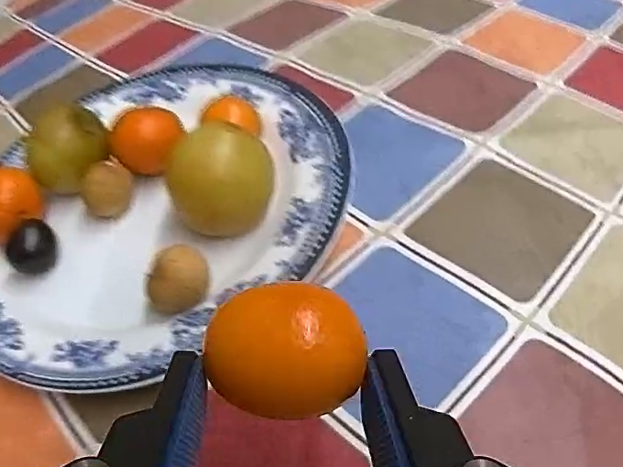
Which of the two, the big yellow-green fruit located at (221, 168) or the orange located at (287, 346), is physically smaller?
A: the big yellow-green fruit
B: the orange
B
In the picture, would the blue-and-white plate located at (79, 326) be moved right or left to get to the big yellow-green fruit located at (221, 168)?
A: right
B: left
A
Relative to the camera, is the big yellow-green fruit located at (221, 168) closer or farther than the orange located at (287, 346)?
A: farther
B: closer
A
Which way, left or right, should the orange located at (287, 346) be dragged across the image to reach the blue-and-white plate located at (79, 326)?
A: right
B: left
B
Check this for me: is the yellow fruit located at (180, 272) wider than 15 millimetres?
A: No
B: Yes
B
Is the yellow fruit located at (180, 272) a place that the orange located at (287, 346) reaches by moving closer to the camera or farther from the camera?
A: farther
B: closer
A
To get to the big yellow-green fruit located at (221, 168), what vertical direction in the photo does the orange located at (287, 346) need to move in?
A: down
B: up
B
